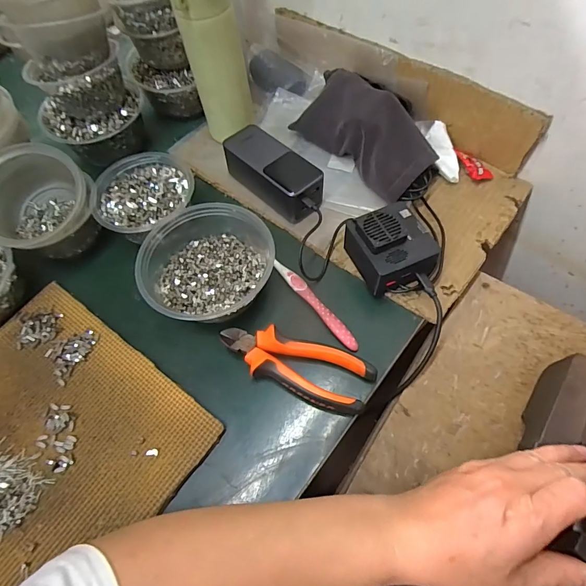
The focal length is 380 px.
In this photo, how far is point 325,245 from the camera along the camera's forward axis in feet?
1.460

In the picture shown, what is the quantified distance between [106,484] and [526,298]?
46.6cm

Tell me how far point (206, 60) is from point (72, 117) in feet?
0.597

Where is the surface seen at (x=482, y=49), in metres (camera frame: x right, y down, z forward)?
(0.205, -0.264, 0.414)

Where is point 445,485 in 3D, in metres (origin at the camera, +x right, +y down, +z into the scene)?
(0.107, 0.135, 0.268)

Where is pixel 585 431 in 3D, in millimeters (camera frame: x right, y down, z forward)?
(241, 114, 315)

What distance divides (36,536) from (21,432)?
0.308 ft

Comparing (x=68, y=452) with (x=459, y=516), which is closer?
(x=459, y=516)

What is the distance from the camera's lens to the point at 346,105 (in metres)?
0.465

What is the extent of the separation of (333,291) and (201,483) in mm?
238

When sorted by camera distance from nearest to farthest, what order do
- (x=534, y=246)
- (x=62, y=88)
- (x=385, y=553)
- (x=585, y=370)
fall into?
1. (x=385, y=553)
2. (x=585, y=370)
3. (x=62, y=88)
4. (x=534, y=246)

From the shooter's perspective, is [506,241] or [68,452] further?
[506,241]

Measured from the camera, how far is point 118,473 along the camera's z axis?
33.8 centimetres

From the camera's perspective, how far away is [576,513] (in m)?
0.229

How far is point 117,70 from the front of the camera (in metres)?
0.459

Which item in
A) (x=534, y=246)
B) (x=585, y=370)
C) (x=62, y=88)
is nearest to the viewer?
(x=585, y=370)

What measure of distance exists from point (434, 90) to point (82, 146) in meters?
0.442

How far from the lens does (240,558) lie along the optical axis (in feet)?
0.771

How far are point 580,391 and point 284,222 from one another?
1.098 feet

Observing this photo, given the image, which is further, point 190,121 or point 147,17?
point 190,121

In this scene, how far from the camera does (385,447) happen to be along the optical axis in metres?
0.365

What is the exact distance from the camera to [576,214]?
470mm

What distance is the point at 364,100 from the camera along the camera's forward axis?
1.499 ft
